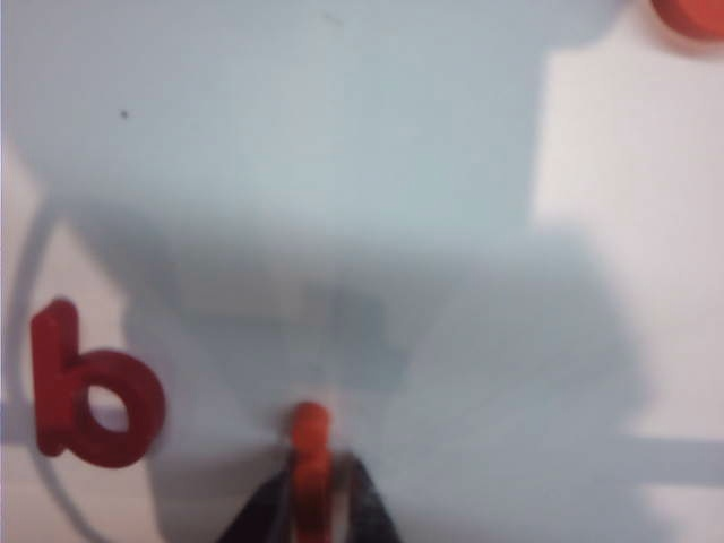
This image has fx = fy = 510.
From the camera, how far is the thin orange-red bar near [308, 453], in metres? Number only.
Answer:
0.092
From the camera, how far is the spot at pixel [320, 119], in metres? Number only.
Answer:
0.077
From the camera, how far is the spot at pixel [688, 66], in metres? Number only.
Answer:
0.071
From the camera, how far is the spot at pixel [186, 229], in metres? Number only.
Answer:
0.084
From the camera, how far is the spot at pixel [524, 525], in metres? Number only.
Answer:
0.104
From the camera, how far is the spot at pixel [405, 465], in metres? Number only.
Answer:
0.100
